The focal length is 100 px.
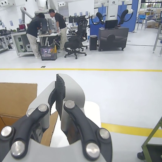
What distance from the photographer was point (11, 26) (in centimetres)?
517.6

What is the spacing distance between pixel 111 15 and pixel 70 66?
2.262 m

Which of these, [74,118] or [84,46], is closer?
[74,118]

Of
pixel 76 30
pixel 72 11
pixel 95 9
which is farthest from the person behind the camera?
pixel 72 11

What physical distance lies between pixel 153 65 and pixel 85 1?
5.166 meters

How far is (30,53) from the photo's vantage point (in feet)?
10.417

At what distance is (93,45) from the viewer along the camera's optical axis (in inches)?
138.19

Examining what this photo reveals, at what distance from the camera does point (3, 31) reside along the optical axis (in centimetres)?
425.8

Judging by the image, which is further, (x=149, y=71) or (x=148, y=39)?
(x=148, y=39)

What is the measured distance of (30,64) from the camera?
2.667m

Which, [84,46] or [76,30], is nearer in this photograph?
[84,46]

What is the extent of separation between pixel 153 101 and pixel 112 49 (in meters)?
2.403

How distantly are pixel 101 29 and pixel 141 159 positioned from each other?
3.271 meters

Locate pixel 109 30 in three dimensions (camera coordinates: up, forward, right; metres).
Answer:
(1.523, 3.187, 0.843)

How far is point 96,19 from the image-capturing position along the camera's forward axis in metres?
3.655

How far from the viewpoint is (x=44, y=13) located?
2957 millimetres

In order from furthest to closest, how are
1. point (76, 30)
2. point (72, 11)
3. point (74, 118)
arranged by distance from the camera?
point (72, 11)
point (76, 30)
point (74, 118)

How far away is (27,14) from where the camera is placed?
9.458 ft

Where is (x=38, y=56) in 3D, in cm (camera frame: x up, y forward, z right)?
(79.4, 301.7, -139.4)

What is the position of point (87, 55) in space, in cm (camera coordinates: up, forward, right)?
(76.3, 311.0, 15.6)

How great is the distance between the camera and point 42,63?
2.662m

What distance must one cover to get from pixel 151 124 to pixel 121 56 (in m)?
2.128

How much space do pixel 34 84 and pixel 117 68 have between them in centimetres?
227.6
